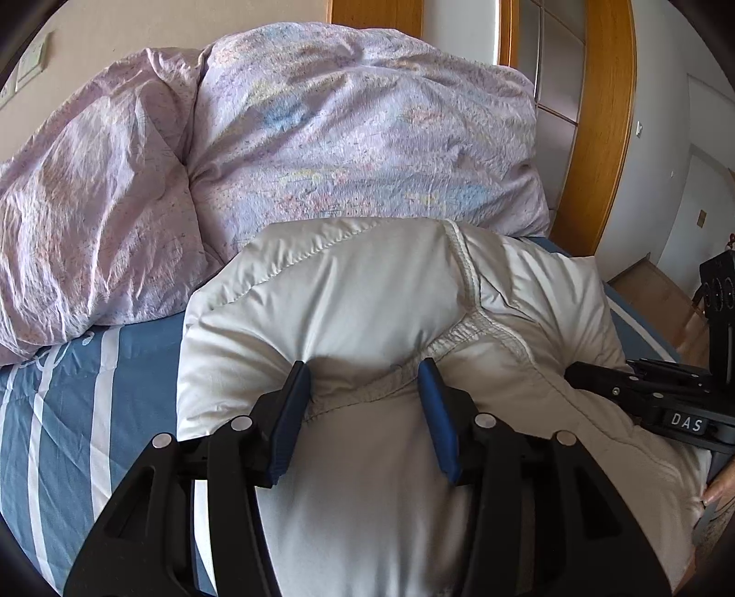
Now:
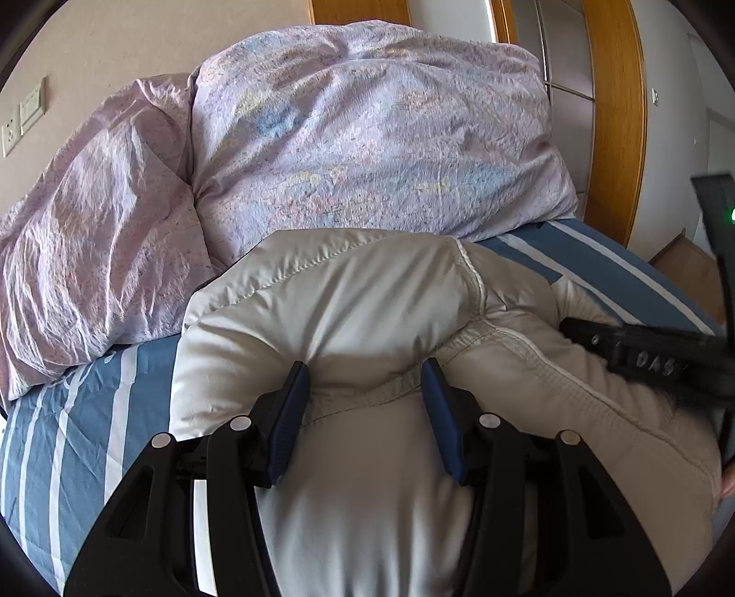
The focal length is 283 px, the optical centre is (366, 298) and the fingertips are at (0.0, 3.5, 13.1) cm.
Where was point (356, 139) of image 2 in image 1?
[359, 144]
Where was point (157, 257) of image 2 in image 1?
[150, 239]
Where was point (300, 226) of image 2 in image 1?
[296, 220]
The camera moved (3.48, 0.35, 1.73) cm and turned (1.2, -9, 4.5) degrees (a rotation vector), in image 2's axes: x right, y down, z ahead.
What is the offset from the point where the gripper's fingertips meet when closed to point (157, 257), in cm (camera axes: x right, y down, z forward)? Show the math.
Match in image 1: (150, 239)
Lens distortion: large, but it has little effect on this depth
Without the rotation = (150, 239) rotated by (-1.2, 9, -4.5) degrees = (211, 264)
Shift in x = 211 - 157 = 54 px
Pixels from centre = 211 - 366 = -155 px
Depth = (focal length × move right - pixels from centre × move ahead) / shift = (283 × 3.48 - (-155) × 1.73) / 54 = (984.84 - (-268.15)) / 54 = 1252.99 / 54 = 23.2 cm
Right of the camera ≈ -21.6 cm
Down from the camera ≈ -4.2 cm
Offset = (right, down, depth) - fingertips = (-21.6, -4.2, 23.2) - (0.0, 3.5, 13.1) = (-21.6, -7.7, 10.1) cm
Would the fingertips close on that exact spot? no
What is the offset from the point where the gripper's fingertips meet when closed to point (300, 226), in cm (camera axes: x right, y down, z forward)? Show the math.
Match in image 1: (296, 220)
Lens distortion: small
Without the rotation = (296, 220) rotated by (-1.2, 9, -4.5) degrees = (337, 232)
Shift in x = 337 - 300 = 37 px
Pixels from centre = 337 - 366 = -29 px
Depth = (focal length × move right - pixels from centre × move ahead) / shift = (283 × 3.48 - (-29) × 1.73) / 37 = (984.84 - (-50.17)) / 37 = 1035.01 / 37 = 28.0 cm
Right of the camera ≈ -6.9 cm
Down from the camera ≈ -7.5 cm
Offset = (right, down, depth) - fingertips = (-6.9, -7.5, 28.0) - (0.0, 3.5, 13.1) = (-6.9, -11.0, 14.9) cm
Would the fingertips close on that exact spot? no
